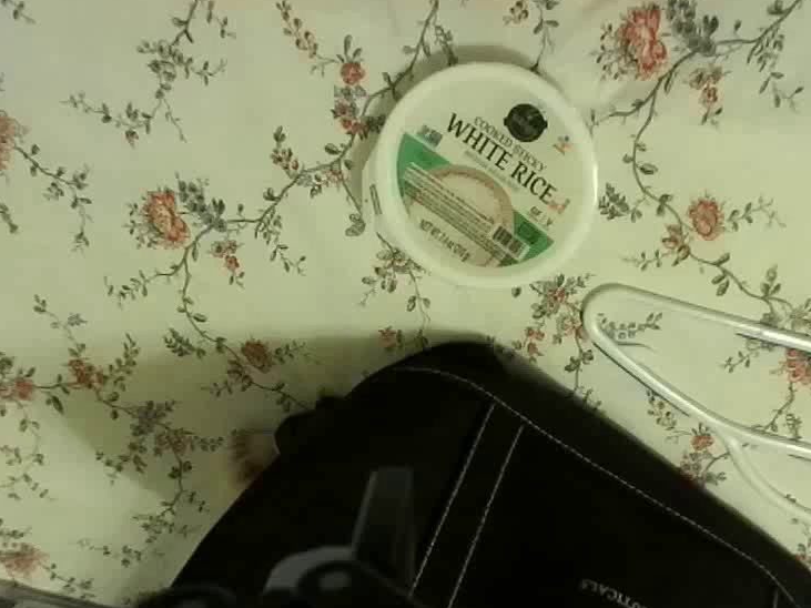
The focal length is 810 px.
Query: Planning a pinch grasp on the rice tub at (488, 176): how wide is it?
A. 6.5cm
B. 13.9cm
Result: B. 13.9cm
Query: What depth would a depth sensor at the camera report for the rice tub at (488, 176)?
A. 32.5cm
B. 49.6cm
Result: B. 49.6cm
